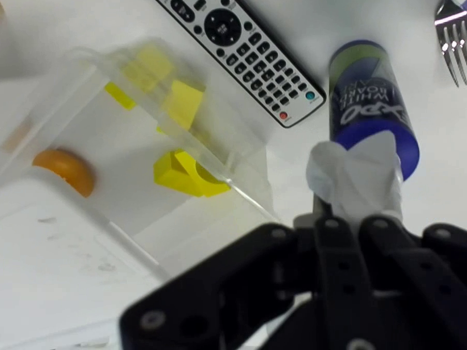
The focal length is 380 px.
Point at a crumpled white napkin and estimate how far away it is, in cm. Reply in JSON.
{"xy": [364, 176], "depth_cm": 15.6}
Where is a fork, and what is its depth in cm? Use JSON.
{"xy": [457, 40], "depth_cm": 29.3}
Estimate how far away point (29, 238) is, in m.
0.325
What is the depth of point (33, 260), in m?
0.347
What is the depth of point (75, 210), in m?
0.293
